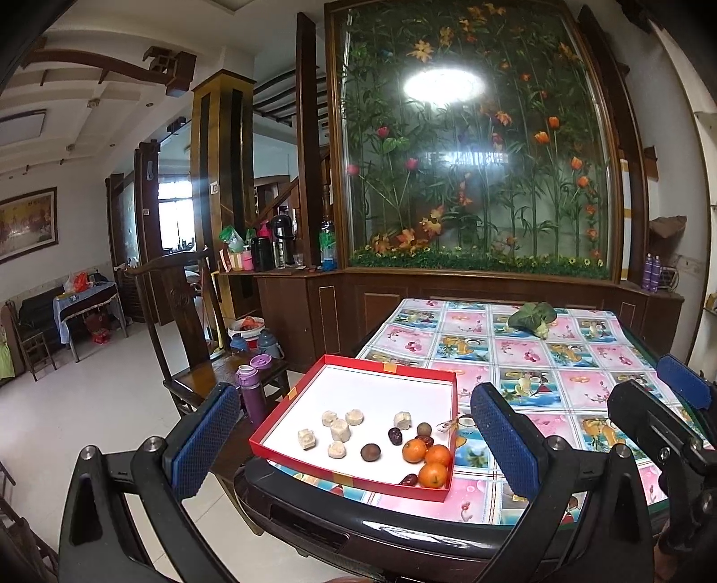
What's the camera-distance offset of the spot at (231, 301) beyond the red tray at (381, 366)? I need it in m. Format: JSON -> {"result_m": 1.61}
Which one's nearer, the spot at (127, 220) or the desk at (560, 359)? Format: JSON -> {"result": "desk at (560, 359)"}
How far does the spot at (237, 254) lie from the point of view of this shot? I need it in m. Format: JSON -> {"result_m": 1.92}
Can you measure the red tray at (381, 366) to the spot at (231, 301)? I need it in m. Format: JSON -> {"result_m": 1.94}
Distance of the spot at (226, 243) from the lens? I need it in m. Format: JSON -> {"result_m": 1.93}
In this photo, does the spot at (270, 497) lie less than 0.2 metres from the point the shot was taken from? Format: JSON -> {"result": false}
